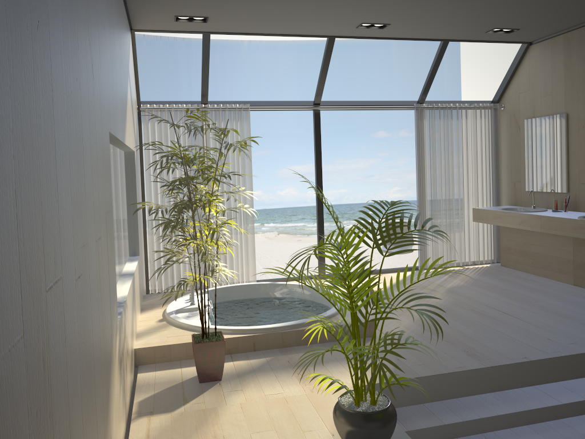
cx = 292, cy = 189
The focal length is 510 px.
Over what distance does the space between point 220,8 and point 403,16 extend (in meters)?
1.73

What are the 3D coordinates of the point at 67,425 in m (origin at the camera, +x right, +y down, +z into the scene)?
(-0.56, 0.59, 1.25)

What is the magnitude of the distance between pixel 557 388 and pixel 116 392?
9.12 ft

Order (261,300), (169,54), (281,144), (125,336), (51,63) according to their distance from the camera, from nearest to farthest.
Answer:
(51,63)
(125,336)
(261,300)
(169,54)
(281,144)

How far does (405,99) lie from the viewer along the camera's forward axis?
649 inches

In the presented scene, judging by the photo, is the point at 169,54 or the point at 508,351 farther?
the point at 169,54

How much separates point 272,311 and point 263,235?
11.7 metres

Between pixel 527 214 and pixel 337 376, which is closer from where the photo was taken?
pixel 337 376

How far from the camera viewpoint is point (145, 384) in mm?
3220

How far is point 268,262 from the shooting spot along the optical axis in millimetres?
16481

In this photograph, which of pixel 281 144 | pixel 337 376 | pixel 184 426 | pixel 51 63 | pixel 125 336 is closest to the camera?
pixel 51 63

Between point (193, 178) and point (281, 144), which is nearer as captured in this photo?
point (193, 178)

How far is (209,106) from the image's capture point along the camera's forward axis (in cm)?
571

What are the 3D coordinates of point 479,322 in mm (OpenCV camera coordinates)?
(1565, 1120, 4244)

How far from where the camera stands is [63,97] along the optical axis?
4.58ft

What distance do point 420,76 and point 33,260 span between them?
16.5 m

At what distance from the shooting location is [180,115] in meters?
5.59

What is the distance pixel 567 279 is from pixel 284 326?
344 cm

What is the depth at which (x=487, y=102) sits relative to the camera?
668 centimetres

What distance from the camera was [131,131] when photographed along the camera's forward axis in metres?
4.26

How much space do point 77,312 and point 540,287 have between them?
16.8 feet

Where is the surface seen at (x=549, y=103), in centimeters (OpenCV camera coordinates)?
(294, -98, 578)

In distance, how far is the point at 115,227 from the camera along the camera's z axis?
3085 millimetres
